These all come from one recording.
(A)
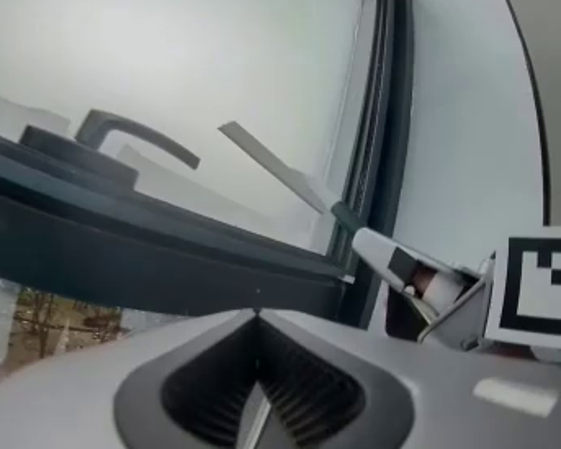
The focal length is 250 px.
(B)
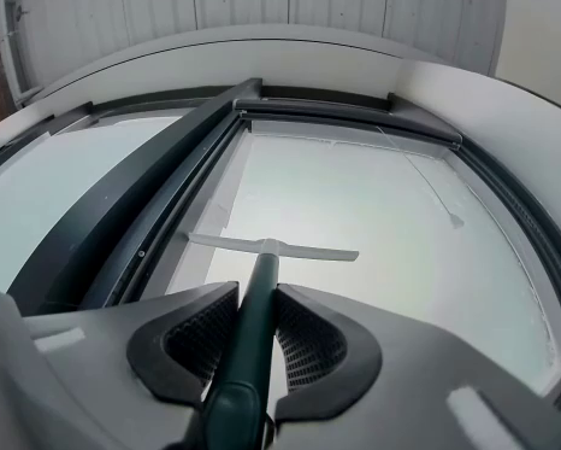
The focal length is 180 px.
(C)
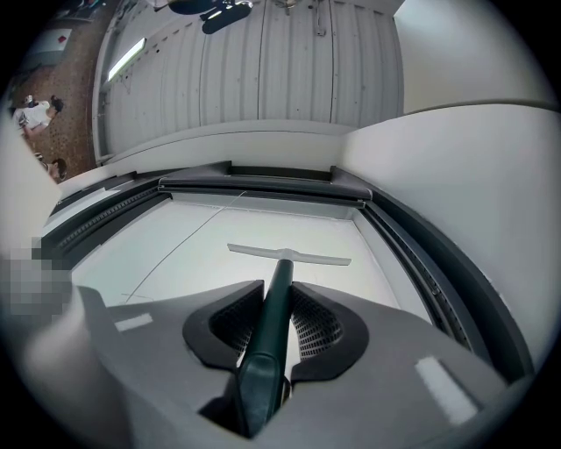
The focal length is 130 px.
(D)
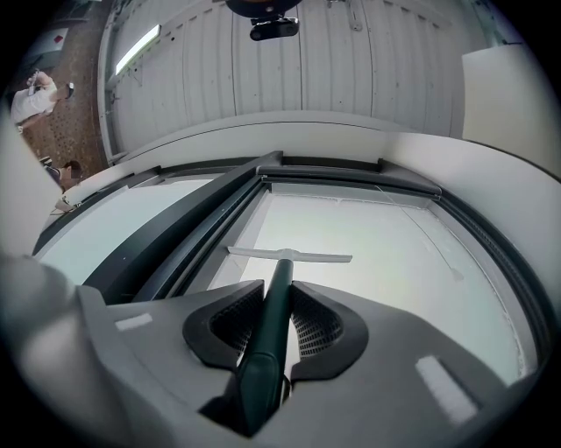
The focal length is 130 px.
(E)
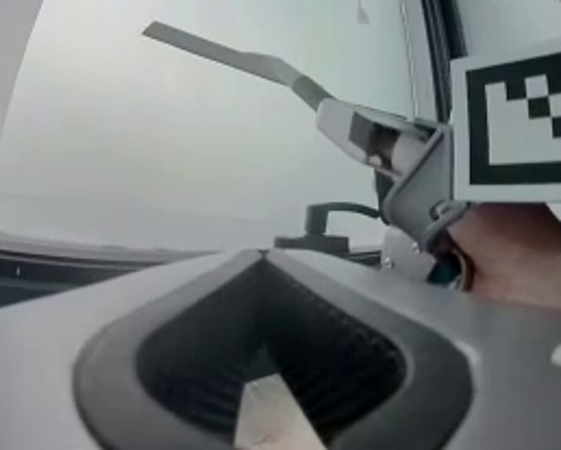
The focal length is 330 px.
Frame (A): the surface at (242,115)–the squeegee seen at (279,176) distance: 108 mm
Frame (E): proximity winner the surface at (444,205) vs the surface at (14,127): The surface at (444,205)
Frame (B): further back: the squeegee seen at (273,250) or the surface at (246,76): The surface at (246,76)
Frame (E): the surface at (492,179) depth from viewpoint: 114 mm
